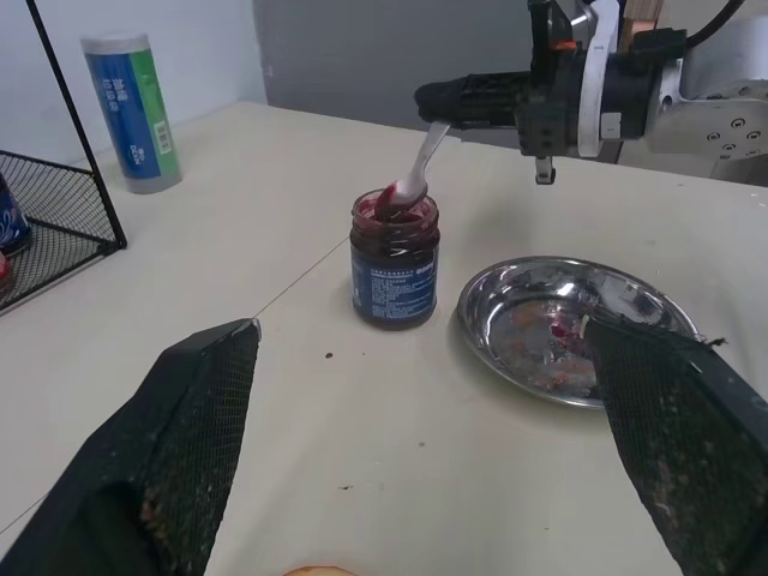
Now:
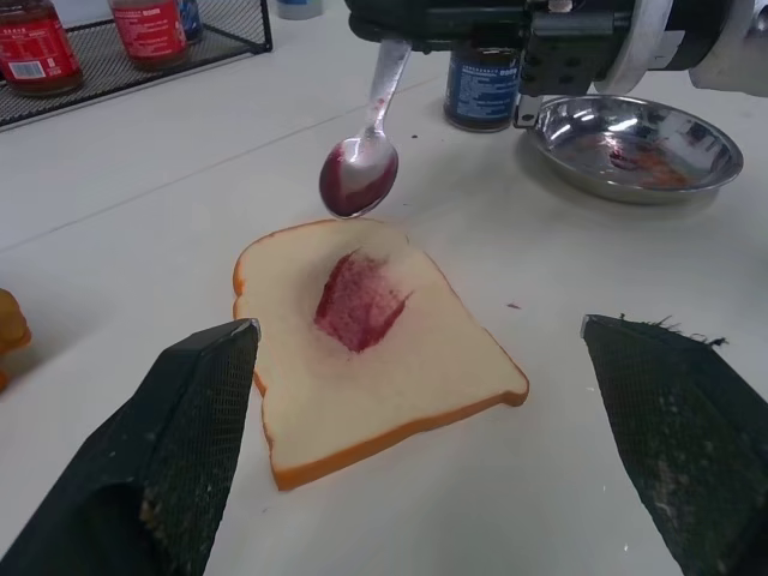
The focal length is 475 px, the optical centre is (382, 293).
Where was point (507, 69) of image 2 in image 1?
[423, 266]
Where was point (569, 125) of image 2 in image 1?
[502, 302]
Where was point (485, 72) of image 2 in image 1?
[399, 275]
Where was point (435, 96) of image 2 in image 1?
[340, 279]
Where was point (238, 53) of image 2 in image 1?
[82, 260]
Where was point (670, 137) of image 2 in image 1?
[615, 302]
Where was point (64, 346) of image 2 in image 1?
out of view
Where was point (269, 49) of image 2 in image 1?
[123, 246]
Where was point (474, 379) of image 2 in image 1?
out of view
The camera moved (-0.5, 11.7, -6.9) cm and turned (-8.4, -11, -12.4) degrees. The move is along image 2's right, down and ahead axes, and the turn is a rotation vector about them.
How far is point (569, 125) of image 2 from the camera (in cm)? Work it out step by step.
Match in image 1: (502, 302)
Lens distortion: small
Corrected for the turn = (502, 302) rotated by (8.4, 11, 12.4) degrees = (608, 269)
Shift in y = 269 − 125 = 144 px
Pixels from centre = 269 − 293 = -24 px
Depth = (focal length × move down − pixels from centre × move ahead) ÷ shift = (475 × 11.7 − (-24) × (-6.9)) ÷ 144 = (5557.5 − 165.6) ÷ 144 = 5391.9 ÷ 144 = 37.4 cm
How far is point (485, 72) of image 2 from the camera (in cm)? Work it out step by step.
Match in image 1: (399, 275)
Lens distortion: small
Corrected for the turn = (399, 275) rotated by (8.4, 11, 12.4) degrees = (504, 218)
Shift in y = 218 − 72 = 146 px
Pixels from centre = 218 − 293 = -75 px
Depth = (focal length × move down − pixels from centre × move ahead) ÷ shift = (475 × 11.7 − (-75) × (-6.9)) ÷ 146 = (5557.5 − 517.5) ÷ 146 = 5040 ÷ 146 = 34.5 cm
